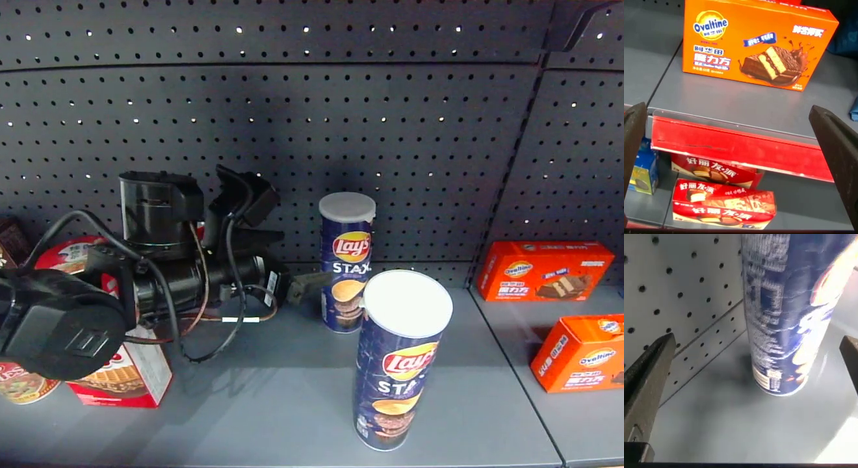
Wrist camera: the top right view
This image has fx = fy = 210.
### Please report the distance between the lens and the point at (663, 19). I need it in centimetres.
I'd say 41.4cm.

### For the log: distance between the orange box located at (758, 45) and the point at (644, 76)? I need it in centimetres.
It's about 15.9cm.

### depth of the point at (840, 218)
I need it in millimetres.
About 706mm from the camera.

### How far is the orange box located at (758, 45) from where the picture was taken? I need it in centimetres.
I'd estimate 27.5cm.

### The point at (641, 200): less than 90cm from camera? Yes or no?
yes

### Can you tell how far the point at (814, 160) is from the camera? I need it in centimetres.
26.5cm or so.

